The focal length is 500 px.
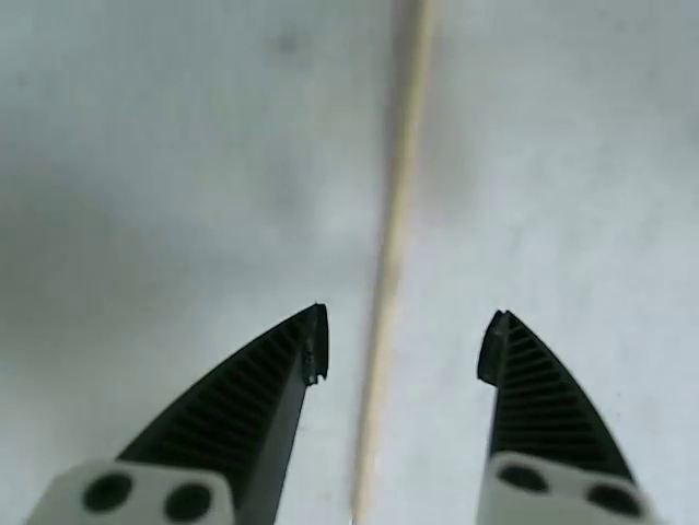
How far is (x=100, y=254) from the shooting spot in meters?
0.16

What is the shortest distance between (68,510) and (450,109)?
0.449 feet

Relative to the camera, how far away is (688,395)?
0.610 ft

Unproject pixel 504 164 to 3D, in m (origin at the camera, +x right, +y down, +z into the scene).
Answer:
(0.050, -0.031, 0.159)

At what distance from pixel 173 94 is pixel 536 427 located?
13.0 cm

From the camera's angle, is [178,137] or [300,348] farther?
[178,137]

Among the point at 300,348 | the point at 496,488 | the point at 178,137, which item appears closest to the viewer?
the point at 496,488

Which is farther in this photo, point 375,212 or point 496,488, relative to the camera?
point 375,212

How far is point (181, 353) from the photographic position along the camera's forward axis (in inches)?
6.94

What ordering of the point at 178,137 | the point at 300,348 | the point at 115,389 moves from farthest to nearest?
the point at 115,389 > the point at 178,137 > the point at 300,348

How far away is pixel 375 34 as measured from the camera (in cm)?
14.6

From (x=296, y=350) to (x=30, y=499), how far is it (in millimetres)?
153

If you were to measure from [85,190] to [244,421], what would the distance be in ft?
0.34

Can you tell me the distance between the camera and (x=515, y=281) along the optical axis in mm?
172

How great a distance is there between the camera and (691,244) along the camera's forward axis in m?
0.17

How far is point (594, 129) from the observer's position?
0.16 meters

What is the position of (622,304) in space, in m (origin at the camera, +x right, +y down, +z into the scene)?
(0.095, 0.015, 0.175)

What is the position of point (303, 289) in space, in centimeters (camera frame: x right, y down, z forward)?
(-1.6, 0.9, 17.2)

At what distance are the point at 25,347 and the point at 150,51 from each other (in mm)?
110

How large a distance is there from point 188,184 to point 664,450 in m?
0.20

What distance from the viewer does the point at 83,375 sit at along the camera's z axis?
0.18 m

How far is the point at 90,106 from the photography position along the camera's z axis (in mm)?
148

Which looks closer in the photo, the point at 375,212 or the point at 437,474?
the point at 375,212
